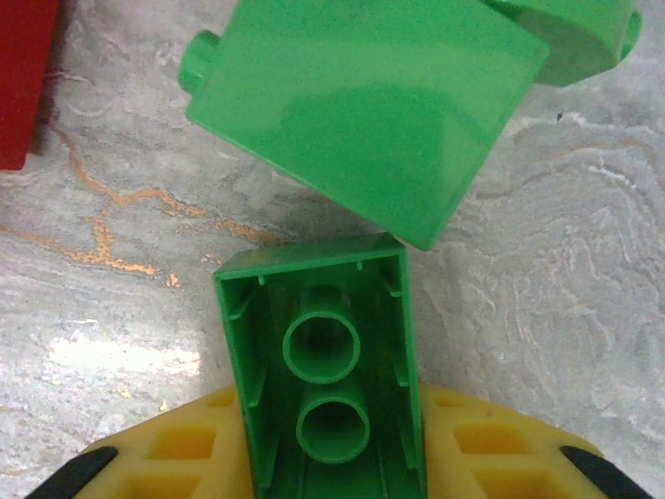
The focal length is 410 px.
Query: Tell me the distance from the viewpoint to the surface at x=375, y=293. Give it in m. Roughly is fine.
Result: Approximately 0.09 metres
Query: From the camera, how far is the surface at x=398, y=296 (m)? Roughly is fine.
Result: Approximately 0.07 metres
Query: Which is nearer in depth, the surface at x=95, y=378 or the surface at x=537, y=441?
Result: The surface at x=537, y=441
